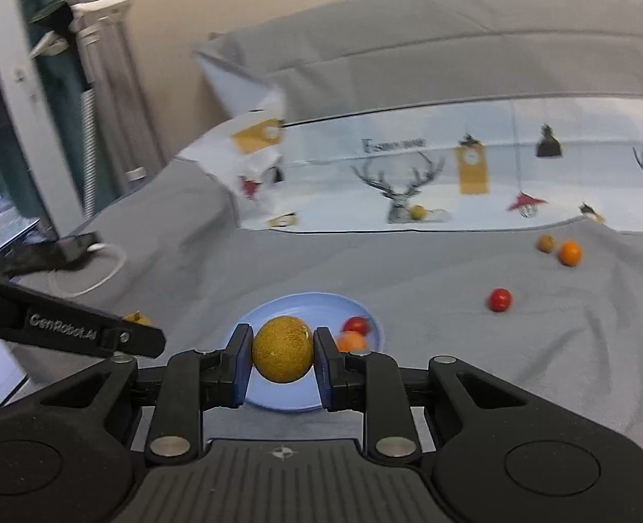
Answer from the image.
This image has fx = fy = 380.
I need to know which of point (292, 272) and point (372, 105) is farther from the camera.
point (372, 105)

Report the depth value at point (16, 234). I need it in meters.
roughly 2.044 metres

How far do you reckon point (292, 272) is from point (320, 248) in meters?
roughly 0.075 metres

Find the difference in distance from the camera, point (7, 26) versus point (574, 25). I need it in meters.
roughly 0.197 metres

